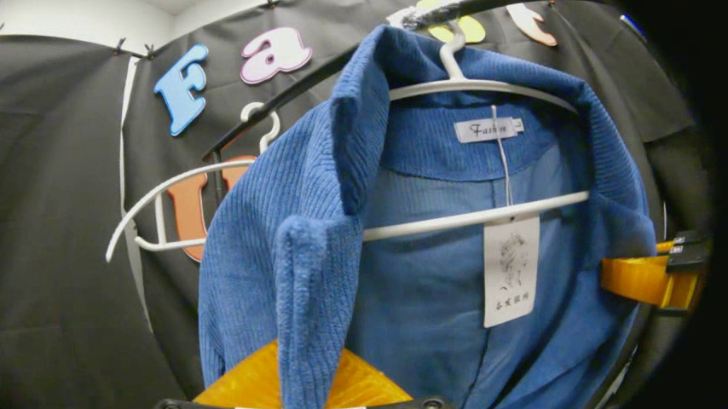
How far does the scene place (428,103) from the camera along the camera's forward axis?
0.161 meters

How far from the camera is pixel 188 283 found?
24.01 inches

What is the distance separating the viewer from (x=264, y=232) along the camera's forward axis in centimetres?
13.5

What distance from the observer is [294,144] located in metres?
0.139

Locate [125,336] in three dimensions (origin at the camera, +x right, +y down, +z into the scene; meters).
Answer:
(-0.661, 0.444, 0.466)

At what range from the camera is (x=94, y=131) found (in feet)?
1.660

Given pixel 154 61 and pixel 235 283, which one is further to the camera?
pixel 154 61

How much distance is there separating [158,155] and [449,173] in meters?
0.839

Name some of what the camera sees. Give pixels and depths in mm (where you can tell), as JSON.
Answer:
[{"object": "crossbar", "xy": [468, 219], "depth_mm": 150}, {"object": "white hanger", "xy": [484, 86]}, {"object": "paper tag", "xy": [510, 271]}, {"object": "dark rail", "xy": [510, 0]}]

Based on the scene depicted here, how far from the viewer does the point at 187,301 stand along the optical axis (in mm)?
608

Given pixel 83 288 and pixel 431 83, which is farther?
pixel 83 288

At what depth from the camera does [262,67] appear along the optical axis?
0.646 m

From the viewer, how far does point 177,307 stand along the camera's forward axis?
1.991ft

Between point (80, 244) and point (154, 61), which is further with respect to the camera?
point (154, 61)

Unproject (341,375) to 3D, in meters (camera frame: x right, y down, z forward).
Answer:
(-0.005, 0.074, 0.085)

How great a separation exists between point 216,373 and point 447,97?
259 millimetres

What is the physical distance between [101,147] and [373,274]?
0.923 metres

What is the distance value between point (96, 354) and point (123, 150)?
0.760 meters
